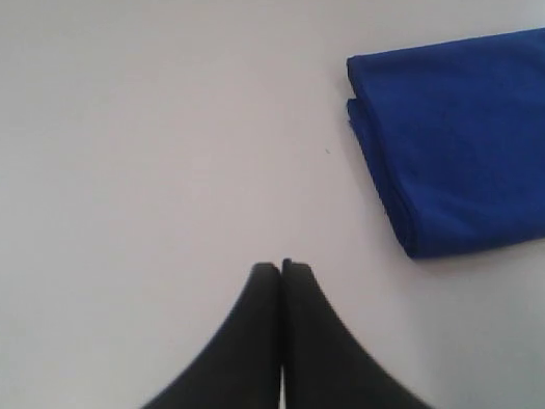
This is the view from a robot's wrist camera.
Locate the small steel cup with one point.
Not in frame
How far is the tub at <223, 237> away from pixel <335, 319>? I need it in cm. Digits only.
No tub in this image
